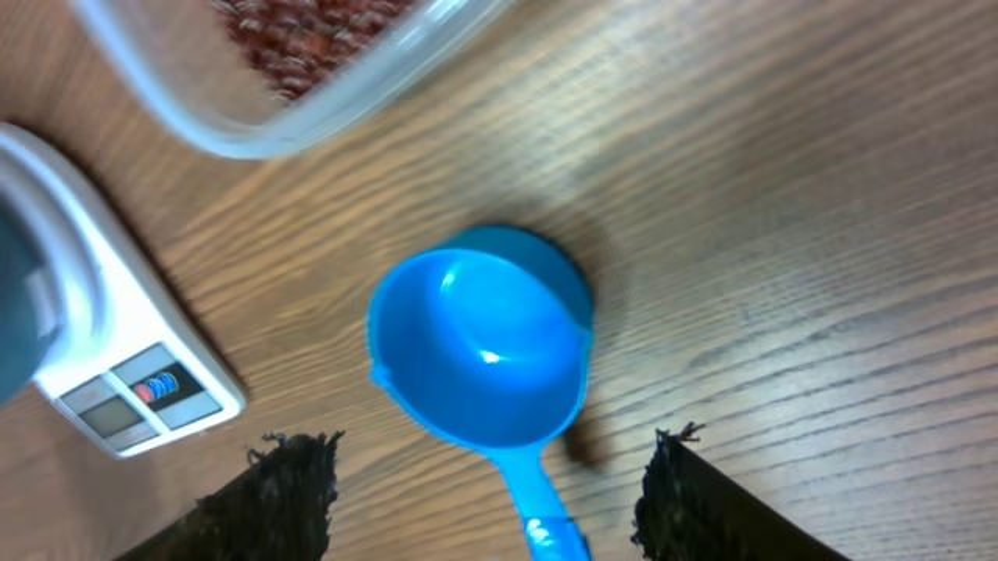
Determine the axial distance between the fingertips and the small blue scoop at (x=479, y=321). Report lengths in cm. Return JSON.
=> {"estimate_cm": 12.9}
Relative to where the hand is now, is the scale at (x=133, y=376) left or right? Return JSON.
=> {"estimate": "left"}
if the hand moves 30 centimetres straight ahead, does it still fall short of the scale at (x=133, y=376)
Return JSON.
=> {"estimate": false}
